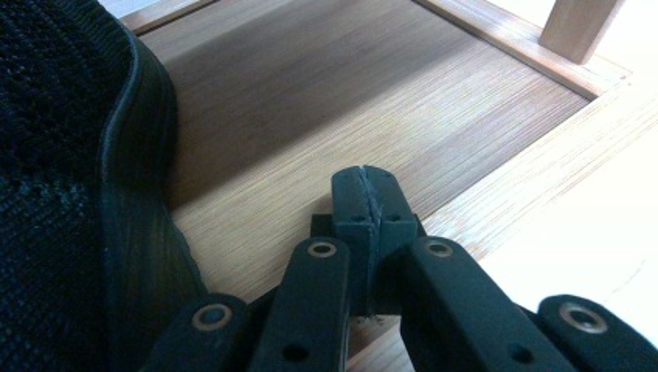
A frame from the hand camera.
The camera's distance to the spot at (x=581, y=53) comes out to 131 millimeters.
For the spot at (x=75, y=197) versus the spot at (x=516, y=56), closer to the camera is the spot at (x=75, y=197).
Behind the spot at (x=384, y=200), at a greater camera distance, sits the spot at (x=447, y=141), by 46 millimeters.
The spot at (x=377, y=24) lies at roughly 173 millimeters from the camera.
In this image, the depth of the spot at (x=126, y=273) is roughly 80 millimeters.
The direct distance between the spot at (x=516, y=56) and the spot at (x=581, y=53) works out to 23 millimeters.
